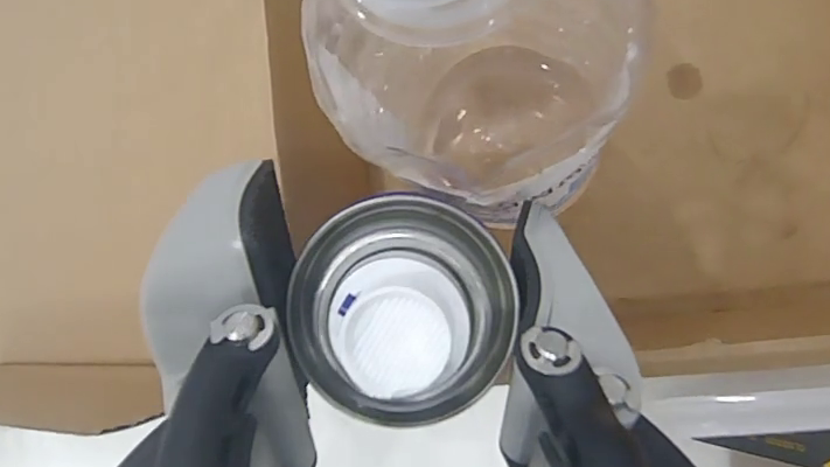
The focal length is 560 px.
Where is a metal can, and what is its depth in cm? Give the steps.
Position in the image: (403, 302)
Edges: (366, 418), (439, 201)
Apparent size = sqrt((439 - 366)^2 + (418 - 201)^2) = 229 px
Real size ≈ 4.4 cm
Distance from the camera = focal length * real size / apparent size = 560 * 4.4 / 229 = 10.8 cm
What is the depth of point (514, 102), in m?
0.094
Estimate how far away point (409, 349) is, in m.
0.104
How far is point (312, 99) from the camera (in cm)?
20.6
